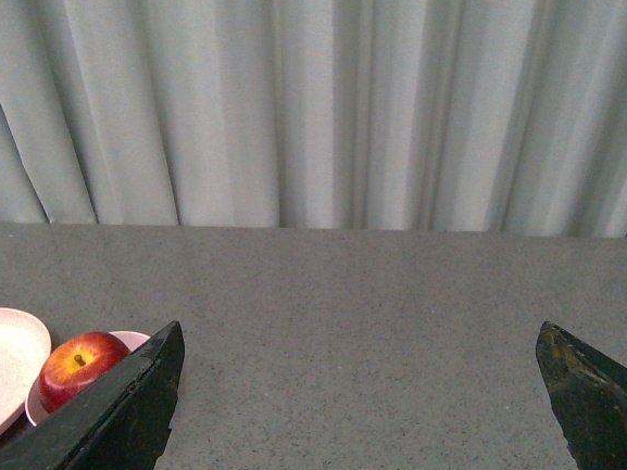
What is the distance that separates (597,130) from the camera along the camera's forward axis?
0.64 metres

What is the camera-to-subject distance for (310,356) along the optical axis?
0.48m

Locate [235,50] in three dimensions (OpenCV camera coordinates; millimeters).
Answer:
(-107, -252, 588)

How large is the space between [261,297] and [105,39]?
401mm

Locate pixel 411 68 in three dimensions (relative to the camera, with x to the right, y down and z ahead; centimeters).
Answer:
(13.8, -23.6, 61.1)

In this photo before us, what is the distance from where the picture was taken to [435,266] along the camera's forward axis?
2.087ft

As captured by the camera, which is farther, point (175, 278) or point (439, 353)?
point (175, 278)

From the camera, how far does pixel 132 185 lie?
69.6 centimetres

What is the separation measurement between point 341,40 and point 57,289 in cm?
52.0

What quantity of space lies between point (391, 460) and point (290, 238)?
399 mm

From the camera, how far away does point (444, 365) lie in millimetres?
467

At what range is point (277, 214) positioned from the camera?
2.431ft

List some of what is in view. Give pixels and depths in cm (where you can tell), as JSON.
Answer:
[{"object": "bowl", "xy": [133, 341]}, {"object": "apple", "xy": [79, 365], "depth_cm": 35.6}]

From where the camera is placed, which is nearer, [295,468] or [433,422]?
[295,468]

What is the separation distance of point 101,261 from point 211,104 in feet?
0.94

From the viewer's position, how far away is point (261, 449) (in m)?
0.38

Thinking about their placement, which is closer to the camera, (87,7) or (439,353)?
(439,353)

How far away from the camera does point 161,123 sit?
665 millimetres
